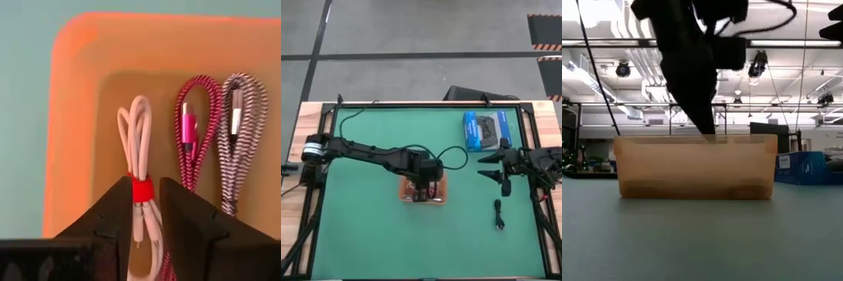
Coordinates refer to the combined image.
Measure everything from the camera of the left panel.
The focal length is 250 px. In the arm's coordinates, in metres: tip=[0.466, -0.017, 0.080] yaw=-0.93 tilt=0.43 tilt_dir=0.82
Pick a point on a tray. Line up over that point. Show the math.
Tray: at (74, 117)
Where the gripper would land: (146, 177)
Error right in the image ≈ -0.052 m
Error up in the image ≈ 0.042 m
Image right, in the arm's axes = (cos(yaw), sin(yaw)) = (cos(-0.93), sin(-0.93)) = (0.598, -0.802)
Image up, in the arm's axes = (-sin(yaw), cos(yaw)) = (0.802, 0.598)
Move = error right × image right + error up × image up = -0.052 × (0.598, -0.802) + 0.042 × (0.802, 0.598) = (0.003, 0.067) m
Target = tip + move = (0.466, -0.017) + (0.003, 0.067) = (0.469, 0.050) m
Length of the move = √(0.003² + 0.067²) = 0.067 m
Already lined up (within 0.02 m)? 0.067 ≥ 0.02, so no
